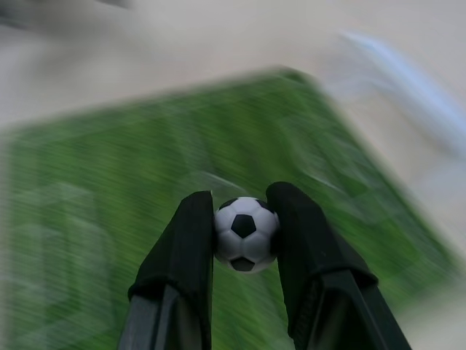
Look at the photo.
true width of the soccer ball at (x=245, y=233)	17 millimeters.
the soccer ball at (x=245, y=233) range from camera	81 millimeters.
